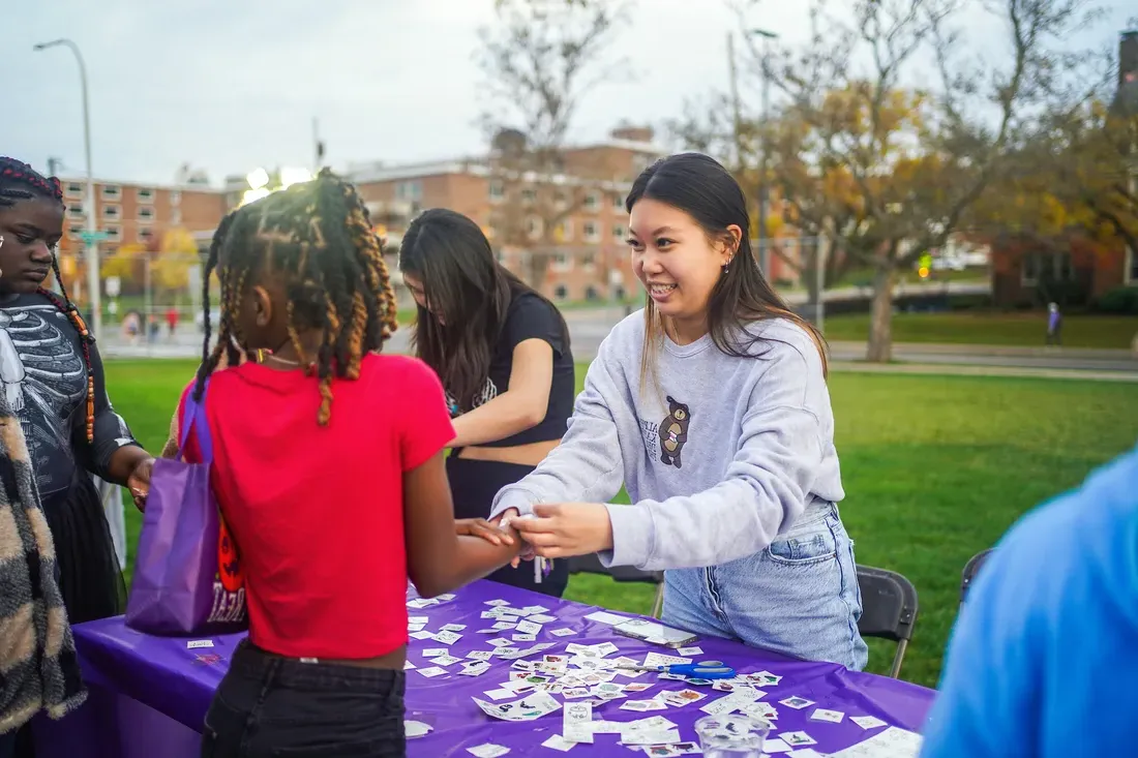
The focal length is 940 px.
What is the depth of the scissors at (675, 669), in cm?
225.6
